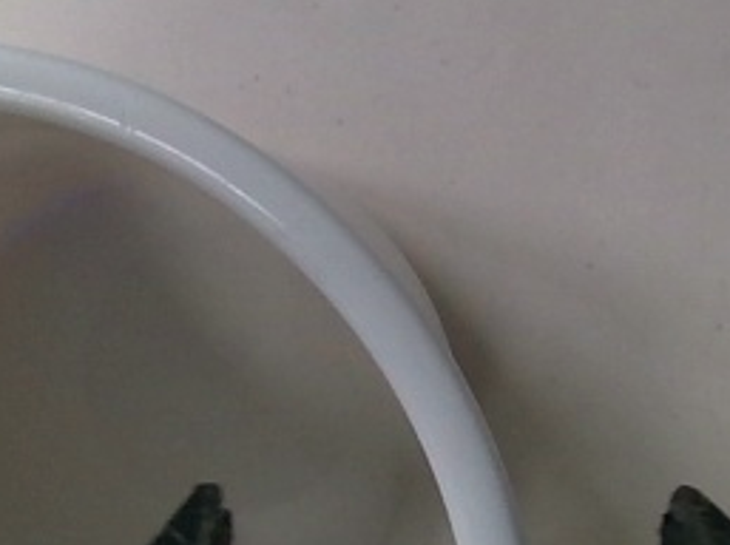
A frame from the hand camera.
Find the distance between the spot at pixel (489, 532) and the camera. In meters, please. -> 0.080 meters.
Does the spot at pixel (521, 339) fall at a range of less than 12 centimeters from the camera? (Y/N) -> N.
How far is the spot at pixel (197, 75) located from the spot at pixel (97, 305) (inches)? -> 1.5 inches.
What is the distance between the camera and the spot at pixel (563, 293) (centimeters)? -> 16.5 centimeters.
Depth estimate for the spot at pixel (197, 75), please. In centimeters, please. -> 16.6 centimeters.
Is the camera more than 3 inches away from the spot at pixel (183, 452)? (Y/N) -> Y.
